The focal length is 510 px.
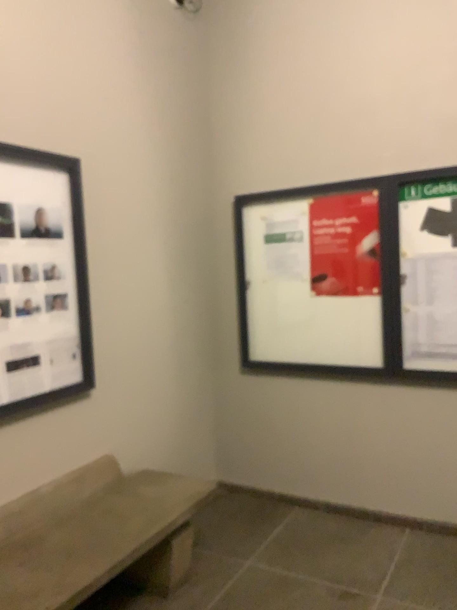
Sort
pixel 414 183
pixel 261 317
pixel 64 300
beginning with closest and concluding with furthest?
pixel 64 300 < pixel 414 183 < pixel 261 317

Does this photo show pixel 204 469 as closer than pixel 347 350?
No

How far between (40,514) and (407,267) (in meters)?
2.22

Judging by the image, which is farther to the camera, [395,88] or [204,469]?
[204,469]

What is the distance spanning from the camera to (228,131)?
337cm

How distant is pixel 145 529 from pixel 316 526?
122cm

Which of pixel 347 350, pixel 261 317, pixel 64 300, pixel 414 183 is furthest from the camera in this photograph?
pixel 261 317

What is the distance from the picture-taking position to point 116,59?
2.79 m

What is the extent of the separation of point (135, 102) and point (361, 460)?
8.10ft

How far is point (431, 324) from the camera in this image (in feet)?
9.26

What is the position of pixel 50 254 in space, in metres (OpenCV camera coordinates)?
(-0.82, -0.20, 2.37)

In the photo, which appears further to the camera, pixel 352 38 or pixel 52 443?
pixel 352 38

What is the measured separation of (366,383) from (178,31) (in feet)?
8.21

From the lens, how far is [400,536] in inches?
111

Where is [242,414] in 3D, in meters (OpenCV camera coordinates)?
(0.10, 0.78, 3.46)

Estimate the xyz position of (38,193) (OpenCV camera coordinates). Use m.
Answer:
(-0.85, -0.47, 2.32)

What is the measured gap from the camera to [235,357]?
3438 mm

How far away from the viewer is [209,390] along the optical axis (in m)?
3.56

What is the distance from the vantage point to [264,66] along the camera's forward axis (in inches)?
126

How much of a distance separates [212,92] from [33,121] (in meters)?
1.46

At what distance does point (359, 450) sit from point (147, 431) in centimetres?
126

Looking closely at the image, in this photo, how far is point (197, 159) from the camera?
3494mm

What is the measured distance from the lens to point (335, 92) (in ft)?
9.77
